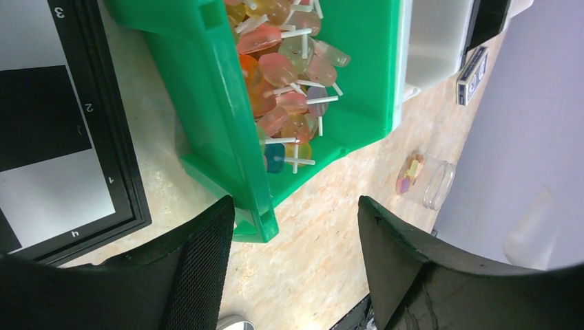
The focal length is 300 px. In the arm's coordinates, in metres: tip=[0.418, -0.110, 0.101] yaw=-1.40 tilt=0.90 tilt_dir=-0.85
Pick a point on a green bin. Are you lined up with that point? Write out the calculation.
Green bin: pixel (183, 25)
Spot straight below the gripper: (225, 166)
Gap right in the picture ≈ -0.042 m
Gap up in the picture ≈ 0.081 m
Picture right, in the arm's axes = (cos(yaw), sin(yaw)) = (cos(-1.40), sin(-1.40)) = (0.170, -0.985)
Picture up, in the arm's axes = (-sin(yaw), cos(yaw)) = (0.985, 0.170)
Move = gap right · picture right + gap up · picture up = -0.042 · (0.170, -0.985) + 0.081 · (0.985, 0.170) = (0.073, 0.055) m
New position = tip + move = (0.418, -0.110) + (0.073, 0.055) = (0.491, -0.055) m
Length of the move = √(0.073² + 0.055²) = 0.091 m
Lined up (within 0.02 m)? 0.091 ≥ 0.02, so no
